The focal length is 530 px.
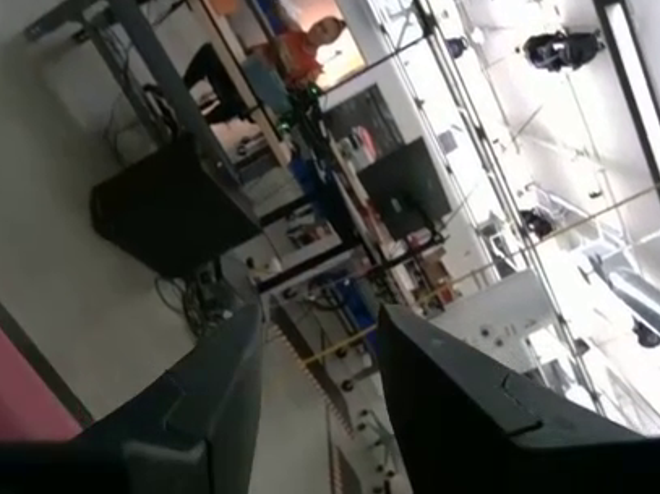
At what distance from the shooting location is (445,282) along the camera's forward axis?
16.406ft

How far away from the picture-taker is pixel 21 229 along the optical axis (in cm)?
176.2

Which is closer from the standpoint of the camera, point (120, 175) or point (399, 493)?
point (120, 175)

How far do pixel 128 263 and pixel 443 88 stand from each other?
330.7 centimetres

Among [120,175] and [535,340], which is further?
[535,340]

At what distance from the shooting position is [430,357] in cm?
8.4

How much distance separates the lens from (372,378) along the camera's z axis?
5112 mm

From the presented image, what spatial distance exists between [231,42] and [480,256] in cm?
324.1

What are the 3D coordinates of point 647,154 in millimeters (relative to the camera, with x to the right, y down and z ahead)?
(1495, -437, 2614)

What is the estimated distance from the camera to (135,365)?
2.04m

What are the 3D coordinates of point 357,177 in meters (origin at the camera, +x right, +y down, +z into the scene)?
(0.150, -0.395, 3.016)

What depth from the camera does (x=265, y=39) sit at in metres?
3.23

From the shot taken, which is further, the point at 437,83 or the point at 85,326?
the point at 437,83

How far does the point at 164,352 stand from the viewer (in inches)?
90.92

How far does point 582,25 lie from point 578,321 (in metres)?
2.53

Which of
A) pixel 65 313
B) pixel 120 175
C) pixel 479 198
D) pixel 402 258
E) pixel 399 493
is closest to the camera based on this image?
pixel 65 313

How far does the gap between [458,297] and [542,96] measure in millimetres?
1954

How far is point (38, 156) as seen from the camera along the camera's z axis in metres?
2.06

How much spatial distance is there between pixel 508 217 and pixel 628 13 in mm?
2772

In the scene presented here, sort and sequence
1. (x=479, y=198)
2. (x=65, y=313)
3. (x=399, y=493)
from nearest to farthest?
(x=65, y=313)
(x=399, y=493)
(x=479, y=198)

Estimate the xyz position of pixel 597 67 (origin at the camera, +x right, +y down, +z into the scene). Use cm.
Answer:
(198.5, -134.2, 408.7)

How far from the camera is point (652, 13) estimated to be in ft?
10.91

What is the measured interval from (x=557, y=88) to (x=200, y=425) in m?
5.12
